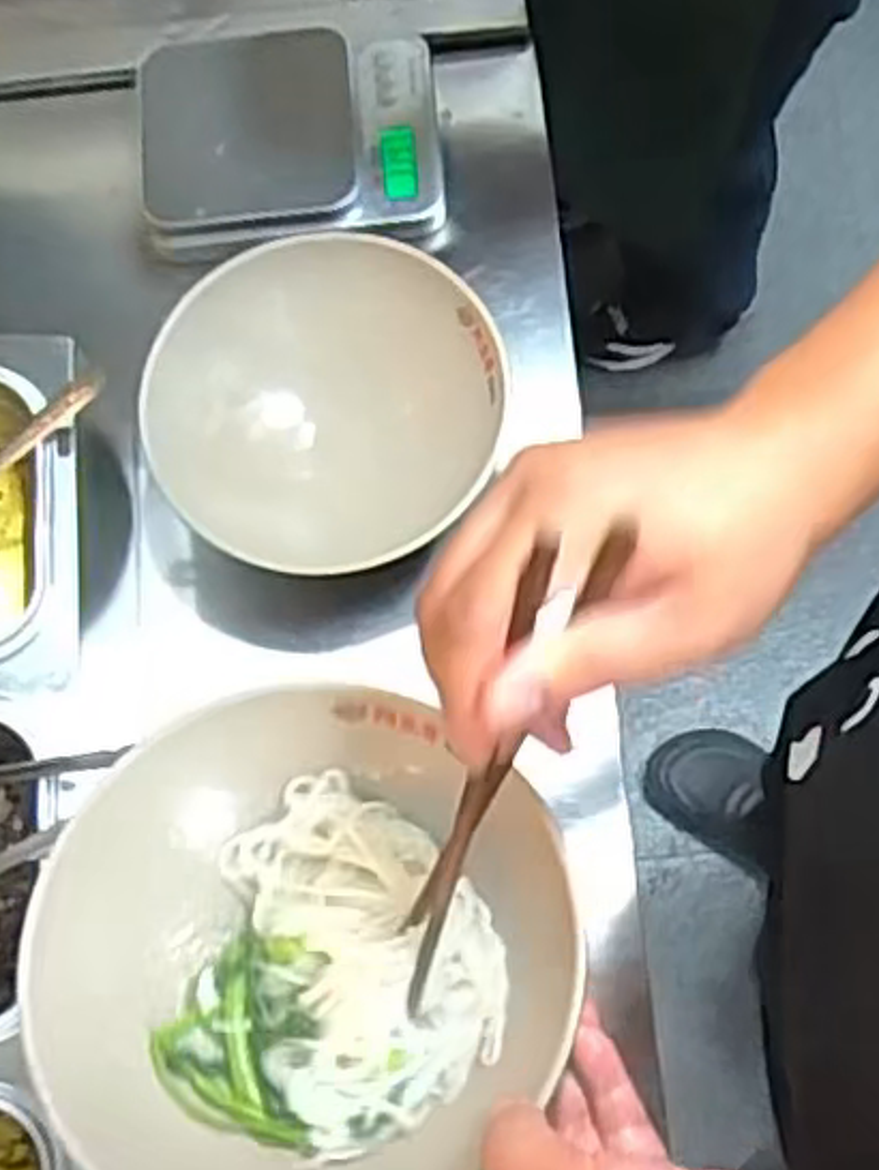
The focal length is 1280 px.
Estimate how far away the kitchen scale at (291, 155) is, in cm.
81.0
